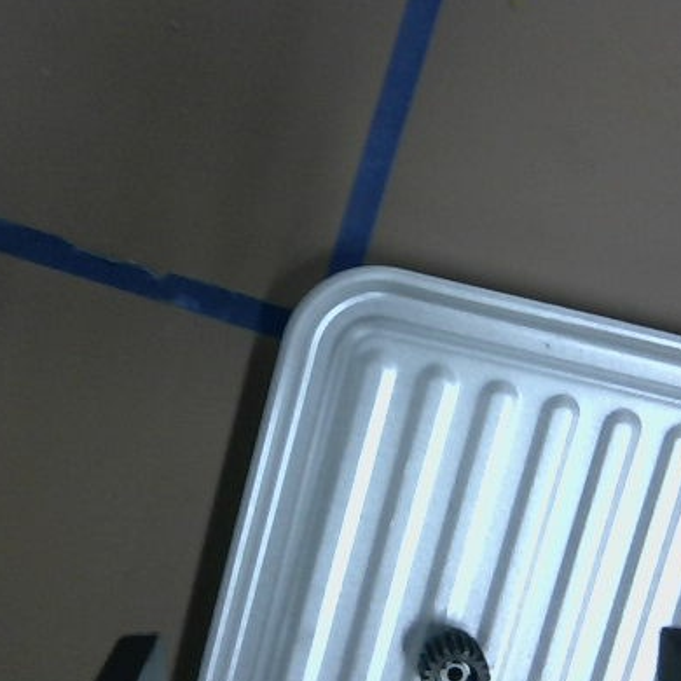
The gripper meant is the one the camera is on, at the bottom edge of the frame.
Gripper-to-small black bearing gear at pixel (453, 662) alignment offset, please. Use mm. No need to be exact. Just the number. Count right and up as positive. [19, -38]
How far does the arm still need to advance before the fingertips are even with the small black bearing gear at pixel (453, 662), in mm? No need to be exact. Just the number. 73
